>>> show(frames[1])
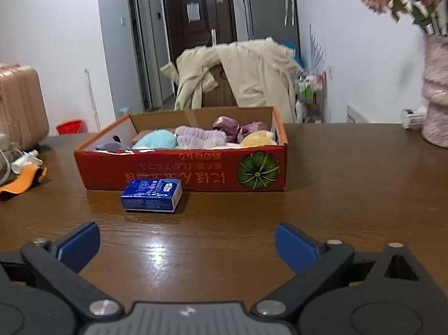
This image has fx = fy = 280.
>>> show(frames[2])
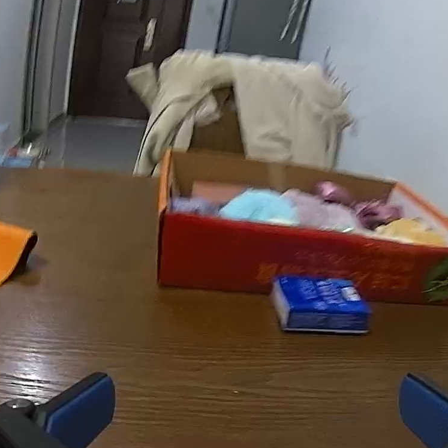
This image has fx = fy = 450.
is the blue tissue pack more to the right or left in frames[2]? right
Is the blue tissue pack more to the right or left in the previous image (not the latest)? left
